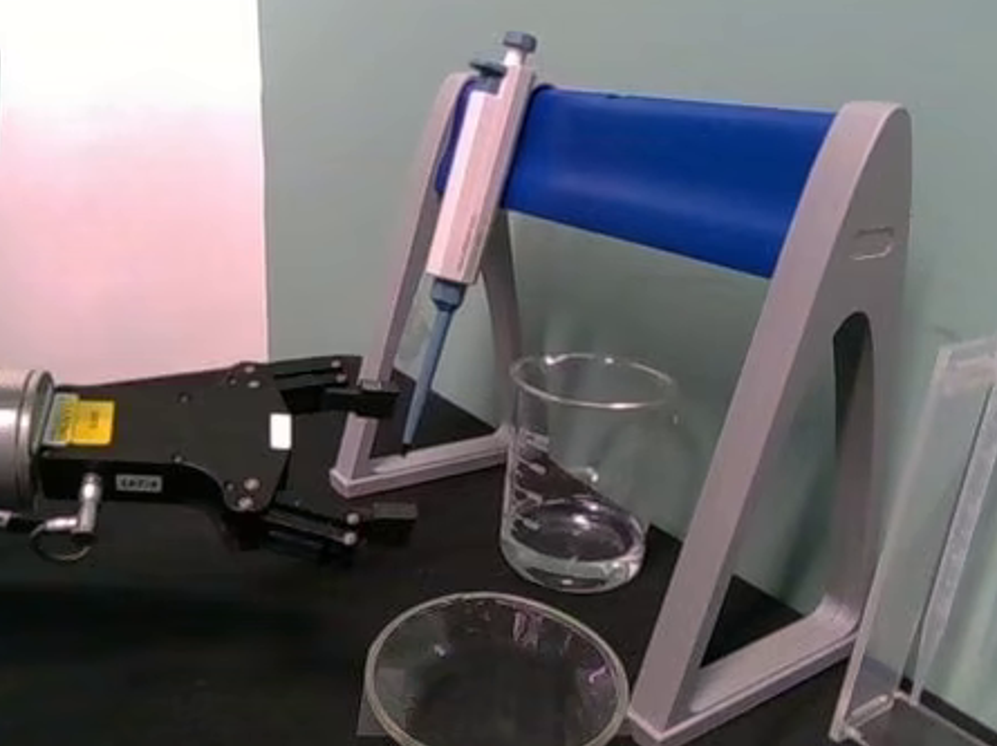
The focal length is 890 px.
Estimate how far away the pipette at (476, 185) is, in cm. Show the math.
Physical span ≈ 22.0 cm
Edges: (418, 427), (513, 35)
Span in the image = √((513 − 418)² + (427 − 35)²) = 403 px
Depth = focal length × physical span ÷ span in the image = 890 × 22.0 ÷ 403 = 48.6 cm
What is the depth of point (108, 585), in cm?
47.8
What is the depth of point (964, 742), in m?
0.390
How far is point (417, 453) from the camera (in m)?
0.638
